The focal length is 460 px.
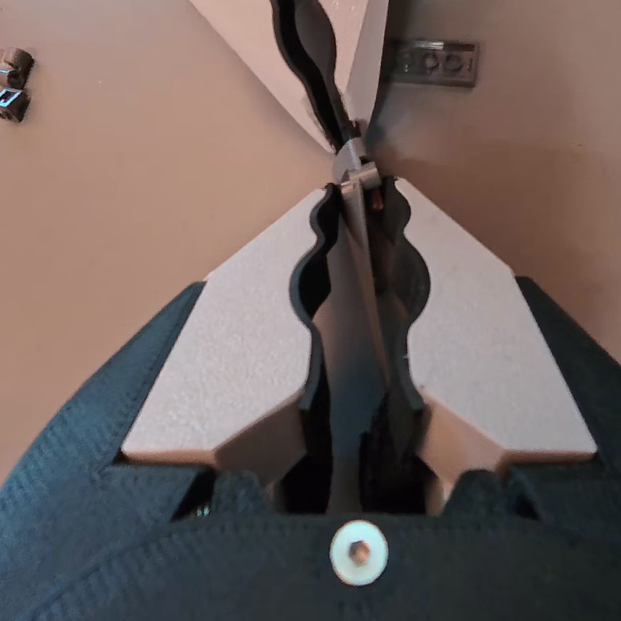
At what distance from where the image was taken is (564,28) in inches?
5.26

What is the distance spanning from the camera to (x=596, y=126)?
0.13 m

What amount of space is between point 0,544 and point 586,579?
0.216ft

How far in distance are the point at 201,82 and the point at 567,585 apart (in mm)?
178

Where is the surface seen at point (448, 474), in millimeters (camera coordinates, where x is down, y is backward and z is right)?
(25, -76, 23)

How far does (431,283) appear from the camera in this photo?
0.09m

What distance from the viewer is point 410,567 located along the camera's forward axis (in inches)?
2.06

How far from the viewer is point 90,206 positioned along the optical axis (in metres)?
0.17

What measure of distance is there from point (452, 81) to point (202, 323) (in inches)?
4.60

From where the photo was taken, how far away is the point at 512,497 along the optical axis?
2.52 inches

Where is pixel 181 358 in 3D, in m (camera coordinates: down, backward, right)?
(0.007, -0.082, -0.021)

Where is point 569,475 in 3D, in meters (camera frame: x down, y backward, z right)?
(0.021, -0.061, 0.035)

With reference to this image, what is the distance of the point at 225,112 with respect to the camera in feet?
0.54

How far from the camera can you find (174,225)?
0.17 metres

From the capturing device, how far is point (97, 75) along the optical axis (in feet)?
0.58
